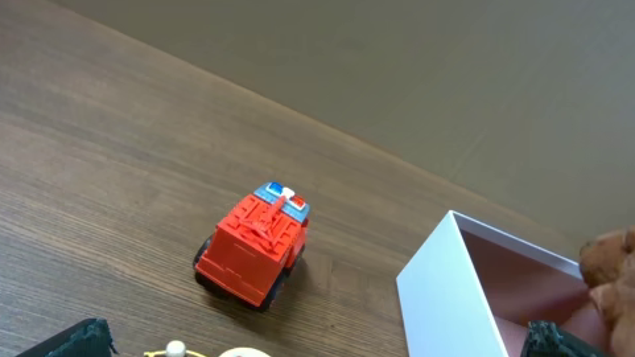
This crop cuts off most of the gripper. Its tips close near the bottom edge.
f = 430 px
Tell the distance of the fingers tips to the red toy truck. 0.180 m
